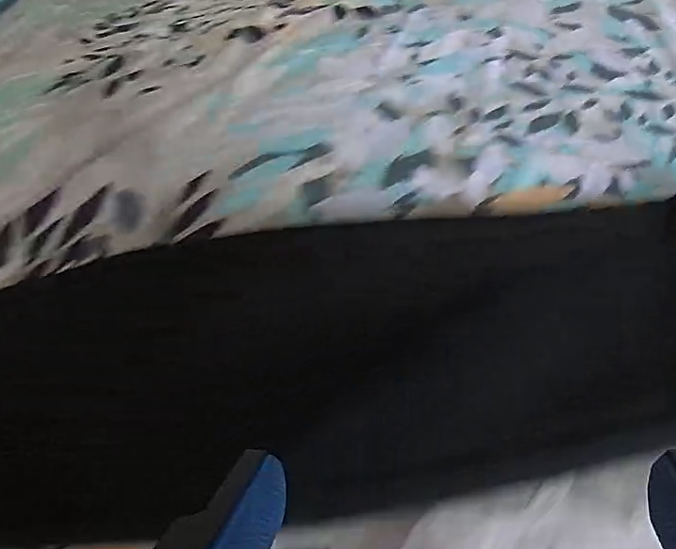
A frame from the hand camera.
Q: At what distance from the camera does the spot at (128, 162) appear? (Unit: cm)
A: 41.1
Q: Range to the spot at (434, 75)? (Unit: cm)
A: 39.4
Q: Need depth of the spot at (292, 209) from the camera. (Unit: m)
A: 0.326
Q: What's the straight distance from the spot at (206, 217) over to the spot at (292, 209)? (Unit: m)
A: 0.055
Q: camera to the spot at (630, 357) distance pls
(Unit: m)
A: 0.213
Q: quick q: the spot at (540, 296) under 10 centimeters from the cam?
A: no
